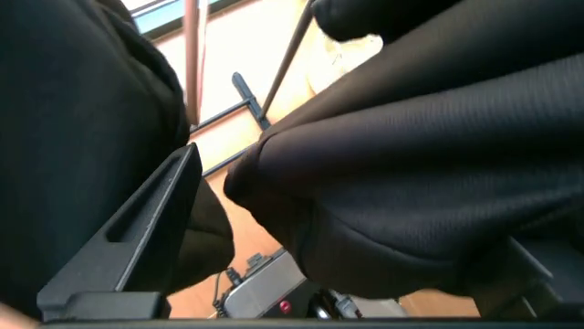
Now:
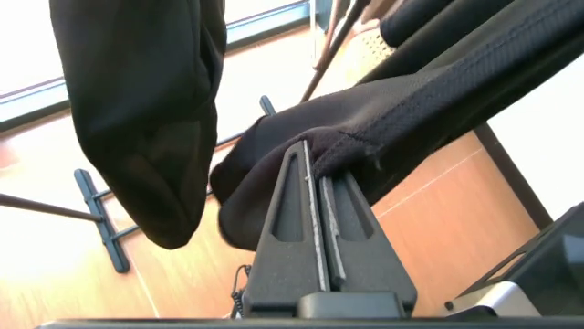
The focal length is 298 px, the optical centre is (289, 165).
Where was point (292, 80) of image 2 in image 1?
[268, 51]
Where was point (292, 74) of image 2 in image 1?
[268, 44]
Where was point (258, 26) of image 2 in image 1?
out of view
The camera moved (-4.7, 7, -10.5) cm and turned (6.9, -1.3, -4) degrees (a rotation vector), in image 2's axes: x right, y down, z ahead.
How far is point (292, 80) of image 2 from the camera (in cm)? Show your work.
In image 1: (268, 51)
Lens distortion: small
Without the rotation = (268, 51) rotated by (-6.9, 1.3, 4) degrees = (282, 90)
Parallax in x = 282 - 292 = -10 px
Pixels from centre = 282 - 289 = -7 px
Depth = (focal length * move right - pixels from centre * move ahead) / parallax = (298 * (-4.7) - (-7) * (-10.5)) / (-10) = (-1400.6 - 73.5) / (-10) = -1474.1 / (-10) = 147.4 cm
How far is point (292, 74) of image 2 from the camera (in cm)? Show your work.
In image 1: (268, 44)
Lens distortion: small
Without the rotation = (268, 44) rotated by (-6.9, 1.3, 4) degrees = (282, 83)
Parallax in x = 282 - 292 = -10 px
Pixels from centre = 282 - 289 = -7 px
Depth = (focal length * move right - pixels from centre * move ahead) / parallax = (298 * (-4.7) - (-7) * (-10.5)) / (-10) = (-1400.6 - 73.5) / (-10) = -1474.1 / (-10) = 147.4 cm
